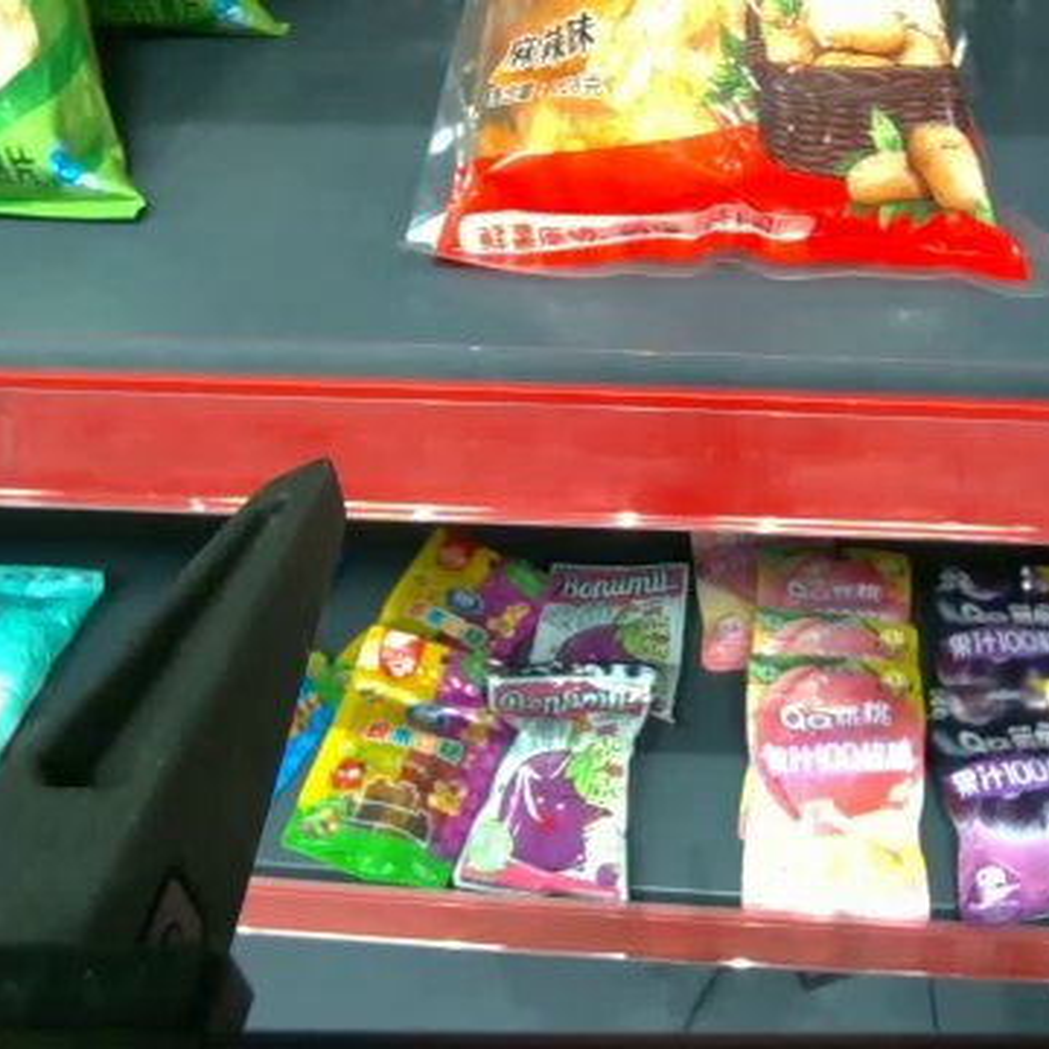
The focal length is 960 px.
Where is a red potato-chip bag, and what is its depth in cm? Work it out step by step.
Position in the image: (668, 132)
Edge pixels: (439, 126), (981, 145)
Apparent size = sqrt((981 - 439)**2 + (145 - 126)**2) = 542 px
Real size ~ 16.4 cm
Distance from the camera = focal length * real size / apparent size = 960 * 16.4 / 542 = 29.0 cm
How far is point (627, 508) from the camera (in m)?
0.27
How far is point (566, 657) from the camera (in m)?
0.67
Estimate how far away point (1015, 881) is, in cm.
57.8
